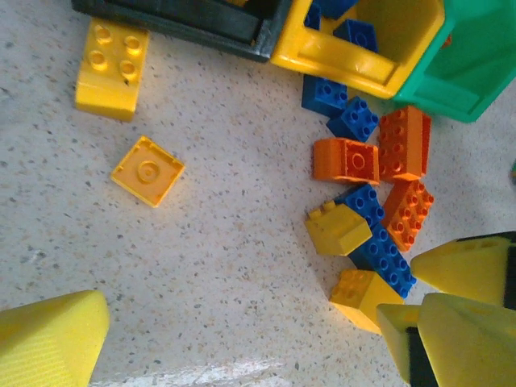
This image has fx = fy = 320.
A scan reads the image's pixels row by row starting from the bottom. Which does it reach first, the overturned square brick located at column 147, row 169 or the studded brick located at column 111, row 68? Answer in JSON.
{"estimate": "the overturned square brick"}
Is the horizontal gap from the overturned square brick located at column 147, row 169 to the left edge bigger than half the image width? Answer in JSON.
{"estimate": "no"}
